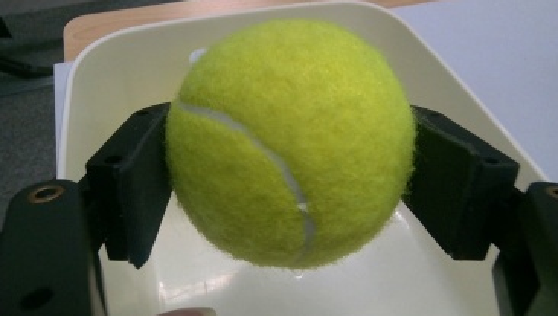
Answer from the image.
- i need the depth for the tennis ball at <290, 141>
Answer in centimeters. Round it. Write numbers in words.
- seven centimetres
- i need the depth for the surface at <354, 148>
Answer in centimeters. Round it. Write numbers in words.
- eight centimetres
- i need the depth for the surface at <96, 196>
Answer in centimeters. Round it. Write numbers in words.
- eight centimetres
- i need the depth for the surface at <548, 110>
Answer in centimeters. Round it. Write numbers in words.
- thirty-one centimetres
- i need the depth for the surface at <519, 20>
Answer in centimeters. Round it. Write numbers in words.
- thirty-nine centimetres
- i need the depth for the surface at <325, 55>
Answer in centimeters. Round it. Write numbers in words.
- eight centimetres
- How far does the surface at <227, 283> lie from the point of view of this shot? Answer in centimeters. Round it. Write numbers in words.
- twenty centimetres
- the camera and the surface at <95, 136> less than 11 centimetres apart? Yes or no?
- no
